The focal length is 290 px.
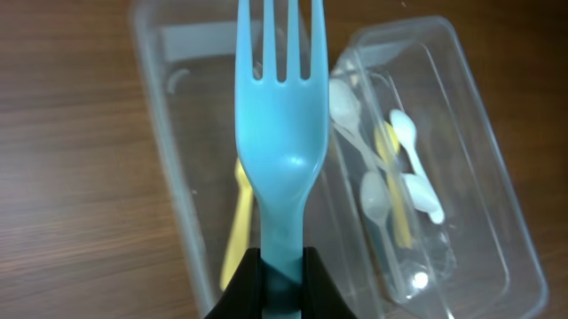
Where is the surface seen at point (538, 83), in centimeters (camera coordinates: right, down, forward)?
(43.7, -13.2, 49.0)

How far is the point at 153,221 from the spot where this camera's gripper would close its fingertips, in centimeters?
22.0

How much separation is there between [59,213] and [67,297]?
2.84 inches

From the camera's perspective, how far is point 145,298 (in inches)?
10.41

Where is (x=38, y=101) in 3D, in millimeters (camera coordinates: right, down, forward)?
(-223, -54, 259)

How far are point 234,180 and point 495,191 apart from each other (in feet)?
1.27

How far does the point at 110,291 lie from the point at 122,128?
0.15 m

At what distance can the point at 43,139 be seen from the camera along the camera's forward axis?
0.840 ft

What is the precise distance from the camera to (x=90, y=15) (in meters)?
0.28

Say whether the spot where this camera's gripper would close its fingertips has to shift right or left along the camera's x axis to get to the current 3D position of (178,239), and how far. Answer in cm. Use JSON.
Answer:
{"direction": "left", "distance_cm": 10.2}

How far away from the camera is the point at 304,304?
69mm

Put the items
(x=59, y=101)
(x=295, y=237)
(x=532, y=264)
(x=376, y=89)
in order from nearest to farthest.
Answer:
(x=295, y=237)
(x=59, y=101)
(x=376, y=89)
(x=532, y=264)

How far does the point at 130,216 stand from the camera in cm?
27.0

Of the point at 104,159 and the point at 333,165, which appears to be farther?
the point at 333,165

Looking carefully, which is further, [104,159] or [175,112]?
[175,112]

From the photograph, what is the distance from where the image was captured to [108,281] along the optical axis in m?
0.26

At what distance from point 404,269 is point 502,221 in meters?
0.19

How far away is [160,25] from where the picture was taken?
25.6 cm

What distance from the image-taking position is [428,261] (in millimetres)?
360

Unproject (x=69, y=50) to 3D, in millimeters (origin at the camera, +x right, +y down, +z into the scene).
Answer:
(-205, -105, 272)

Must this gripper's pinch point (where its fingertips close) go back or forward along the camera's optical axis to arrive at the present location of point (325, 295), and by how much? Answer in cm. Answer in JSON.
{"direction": "back", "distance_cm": 3.2}

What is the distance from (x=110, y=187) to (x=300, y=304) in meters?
0.25

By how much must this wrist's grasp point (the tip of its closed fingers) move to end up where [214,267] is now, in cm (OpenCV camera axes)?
(-6.9, 7.3, 19.2)

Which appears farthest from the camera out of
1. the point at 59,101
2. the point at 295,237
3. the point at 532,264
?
the point at 532,264

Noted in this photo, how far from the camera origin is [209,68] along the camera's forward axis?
1.025 ft

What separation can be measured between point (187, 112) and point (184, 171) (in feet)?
0.20
